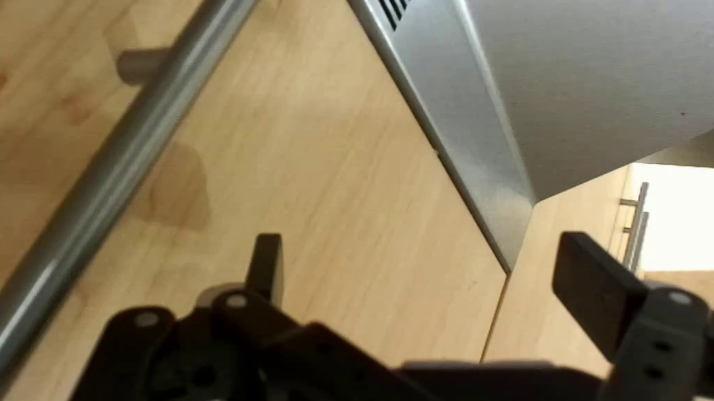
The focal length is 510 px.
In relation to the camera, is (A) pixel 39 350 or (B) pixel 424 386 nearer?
(B) pixel 424 386

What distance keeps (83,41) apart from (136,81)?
0.052 ft

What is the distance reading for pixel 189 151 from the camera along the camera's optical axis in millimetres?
155

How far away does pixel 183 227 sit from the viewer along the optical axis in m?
0.16

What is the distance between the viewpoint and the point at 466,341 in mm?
362

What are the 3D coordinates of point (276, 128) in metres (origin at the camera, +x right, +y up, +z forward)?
(-0.030, 0.026, 0.185)

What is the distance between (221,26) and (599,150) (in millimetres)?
319

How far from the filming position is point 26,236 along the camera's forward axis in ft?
0.39

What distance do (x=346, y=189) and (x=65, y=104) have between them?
4.85 inches

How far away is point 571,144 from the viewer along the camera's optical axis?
1.197 feet

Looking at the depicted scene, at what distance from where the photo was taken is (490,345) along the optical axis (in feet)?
1.31

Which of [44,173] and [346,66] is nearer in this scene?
[44,173]

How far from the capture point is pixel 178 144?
0.15 meters

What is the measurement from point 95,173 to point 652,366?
11.2 centimetres

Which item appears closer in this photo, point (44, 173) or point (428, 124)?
point (44, 173)

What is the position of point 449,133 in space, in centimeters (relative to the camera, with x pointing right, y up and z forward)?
(5.1, 3.7, 28.7)

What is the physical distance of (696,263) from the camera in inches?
34.05

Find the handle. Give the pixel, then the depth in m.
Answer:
(89,196), 0.101 m
